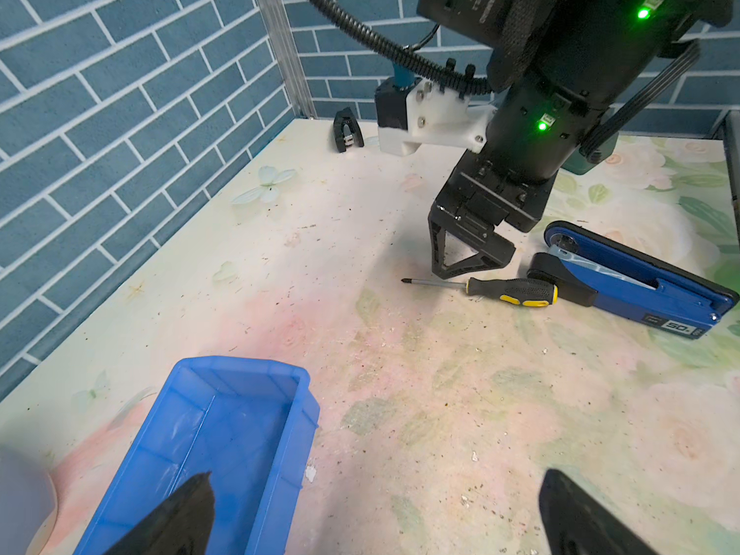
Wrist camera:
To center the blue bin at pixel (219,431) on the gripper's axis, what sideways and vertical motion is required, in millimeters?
You'd move 147 mm to the left and 170 mm down.
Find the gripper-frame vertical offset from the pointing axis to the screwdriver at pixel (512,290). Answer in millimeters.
Go 61 mm down.
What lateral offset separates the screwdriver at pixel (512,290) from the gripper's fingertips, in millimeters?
Looks like 137 mm to the right.
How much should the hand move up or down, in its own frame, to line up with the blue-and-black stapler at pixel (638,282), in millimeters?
The gripper should go 42 mm down.
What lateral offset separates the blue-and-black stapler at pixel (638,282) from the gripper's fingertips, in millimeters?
Looks like 239 mm to the right.
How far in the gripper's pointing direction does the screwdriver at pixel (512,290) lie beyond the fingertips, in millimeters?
224 mm from the fingertips.
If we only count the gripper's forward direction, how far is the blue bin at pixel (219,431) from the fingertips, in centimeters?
Something like 16.5 cm.
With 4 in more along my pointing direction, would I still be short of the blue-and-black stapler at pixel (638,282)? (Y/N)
Y
